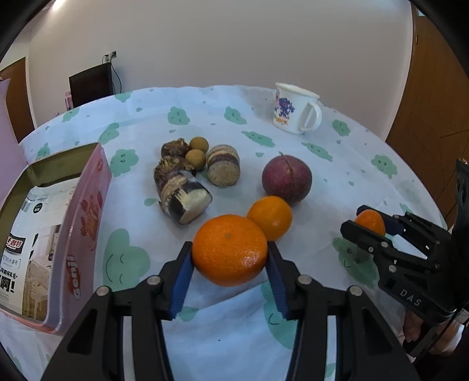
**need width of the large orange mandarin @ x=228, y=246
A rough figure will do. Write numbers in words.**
Four centimetres

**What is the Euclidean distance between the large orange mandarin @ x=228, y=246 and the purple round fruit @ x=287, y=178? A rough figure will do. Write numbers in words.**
Nine centimetres

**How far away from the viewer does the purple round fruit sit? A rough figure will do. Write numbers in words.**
Fifteen centimetres

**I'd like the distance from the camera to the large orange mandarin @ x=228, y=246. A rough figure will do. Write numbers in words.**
Ten centimetres

